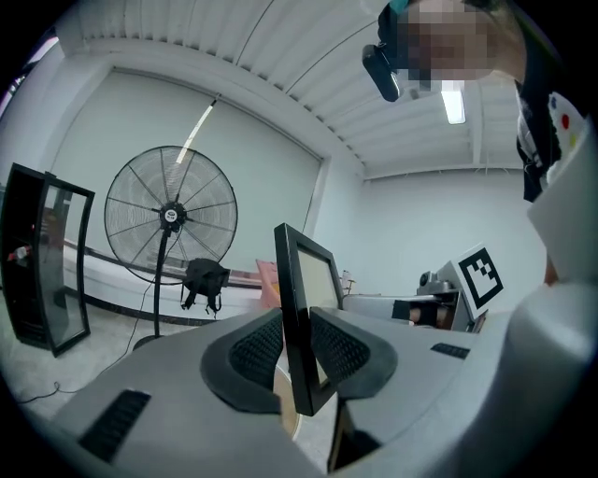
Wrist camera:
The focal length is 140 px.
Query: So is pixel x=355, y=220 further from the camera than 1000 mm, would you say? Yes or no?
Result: Yes.
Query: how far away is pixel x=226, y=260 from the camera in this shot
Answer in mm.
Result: 1485 mm.
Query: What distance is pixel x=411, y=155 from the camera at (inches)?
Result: 67.2 in.
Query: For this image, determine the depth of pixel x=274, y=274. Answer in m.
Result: 1.465 m.
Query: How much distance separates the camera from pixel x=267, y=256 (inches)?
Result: 69.7 in.
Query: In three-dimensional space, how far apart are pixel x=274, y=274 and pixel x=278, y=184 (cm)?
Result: 114.3 cm.
